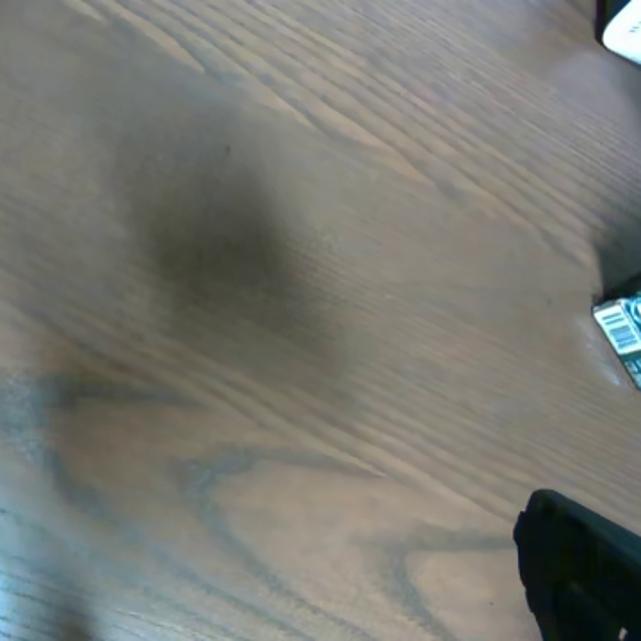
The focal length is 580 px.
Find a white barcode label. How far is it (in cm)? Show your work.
Location: (618, 330)
Edges: (604, 308), (632, 351)
Size in pixels = √((632 - 604)² + (351 - 308)²) = 51 px
Physical size ≈ 3.2 cm
Depth = focal length × physical size / size in pixels = 580 × 3.2 / 51 = 36.4 cm
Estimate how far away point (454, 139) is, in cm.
37.3
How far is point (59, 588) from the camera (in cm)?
25.0
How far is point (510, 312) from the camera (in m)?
0.353
